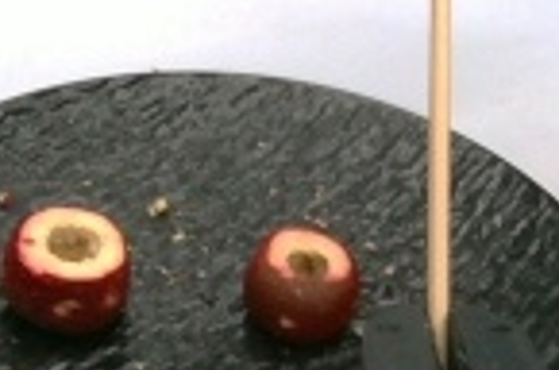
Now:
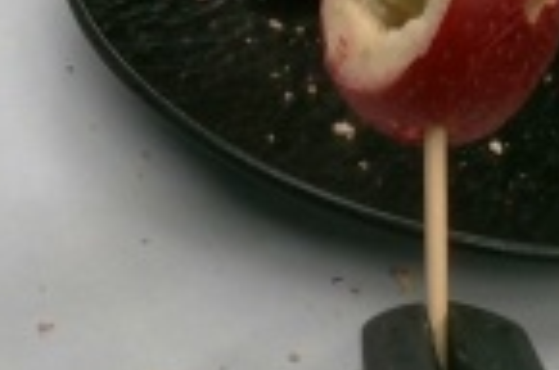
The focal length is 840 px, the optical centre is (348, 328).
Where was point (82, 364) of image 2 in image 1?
out of view
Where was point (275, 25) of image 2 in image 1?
out of view
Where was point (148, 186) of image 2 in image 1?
out of view
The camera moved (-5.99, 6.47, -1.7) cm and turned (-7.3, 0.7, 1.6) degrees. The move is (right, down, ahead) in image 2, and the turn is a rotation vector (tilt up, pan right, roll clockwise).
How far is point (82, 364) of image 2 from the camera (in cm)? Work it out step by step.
In image 1: out of view, so can't triangulate
Depth ≈ 15.3 cm
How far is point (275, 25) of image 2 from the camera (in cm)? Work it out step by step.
In image 1: out of view, so can't triangulate
Depth ≈ 20.7 cm
